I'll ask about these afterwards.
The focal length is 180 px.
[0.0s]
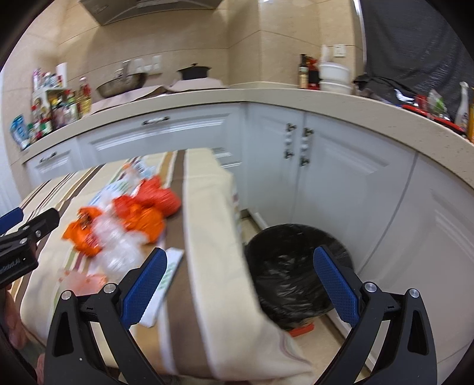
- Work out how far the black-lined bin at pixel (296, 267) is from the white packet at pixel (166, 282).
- It comes to 0.428 meters.
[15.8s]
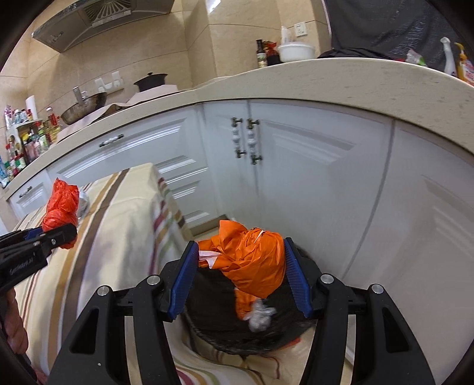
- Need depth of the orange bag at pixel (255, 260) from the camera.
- It's about 0.094 meters away.
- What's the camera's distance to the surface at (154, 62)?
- It's 0.873 meters away.
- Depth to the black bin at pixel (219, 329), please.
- Somewhere near 0.276 meters.
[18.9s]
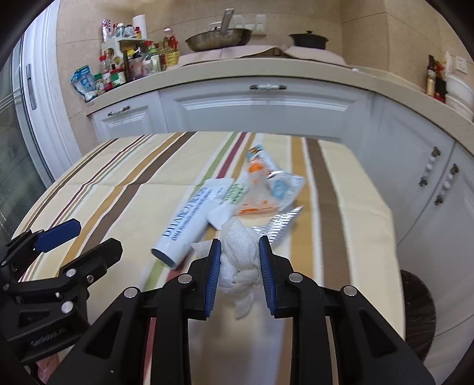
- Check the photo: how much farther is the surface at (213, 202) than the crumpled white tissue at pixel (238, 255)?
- The surface at (213, 202) is 0.092 meters farther back.
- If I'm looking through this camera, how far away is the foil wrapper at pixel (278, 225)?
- 0.161 meters from the camera.
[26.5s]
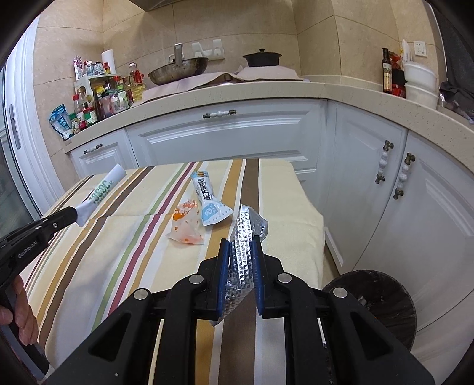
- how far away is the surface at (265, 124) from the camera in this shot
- I'd estimate 0.622 meters.
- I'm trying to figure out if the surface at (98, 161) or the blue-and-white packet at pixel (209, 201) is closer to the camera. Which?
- The closer one is the blue-and-white packet at pixel (209, 201).
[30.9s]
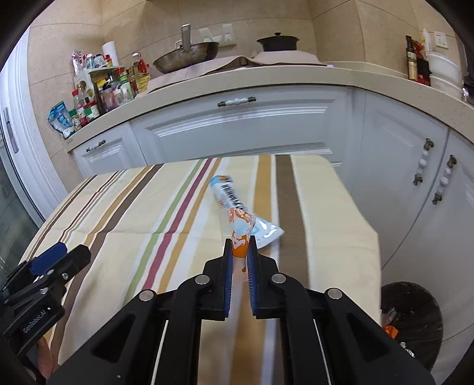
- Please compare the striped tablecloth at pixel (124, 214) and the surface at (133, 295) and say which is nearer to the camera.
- The surface at (133, 295), by the look of it.
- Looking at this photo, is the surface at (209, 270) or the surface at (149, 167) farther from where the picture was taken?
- My answer is the surface at (149, 167).
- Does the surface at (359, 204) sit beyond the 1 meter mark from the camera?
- no
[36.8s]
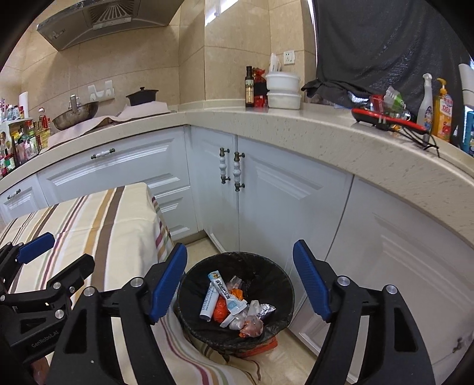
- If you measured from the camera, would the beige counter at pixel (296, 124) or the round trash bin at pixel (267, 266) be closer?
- The beige counter, it seems.
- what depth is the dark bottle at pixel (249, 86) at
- 0.795 meters.
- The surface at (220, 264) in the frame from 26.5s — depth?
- The depth is 0.088 meters.
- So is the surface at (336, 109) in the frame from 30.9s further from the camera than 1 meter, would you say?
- no
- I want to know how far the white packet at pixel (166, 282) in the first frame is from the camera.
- About 0.150 meters.
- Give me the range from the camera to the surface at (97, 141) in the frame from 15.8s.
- The surface at (97, 141) in the frame from 15.8s sits about 0.546 meters away.
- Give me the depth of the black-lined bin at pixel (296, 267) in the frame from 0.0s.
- That's 0.487 meters.
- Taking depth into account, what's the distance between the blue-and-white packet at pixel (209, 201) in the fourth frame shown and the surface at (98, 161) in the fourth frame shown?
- Best guess: 0.728 meters.
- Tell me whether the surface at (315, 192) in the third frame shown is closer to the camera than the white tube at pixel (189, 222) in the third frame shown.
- no
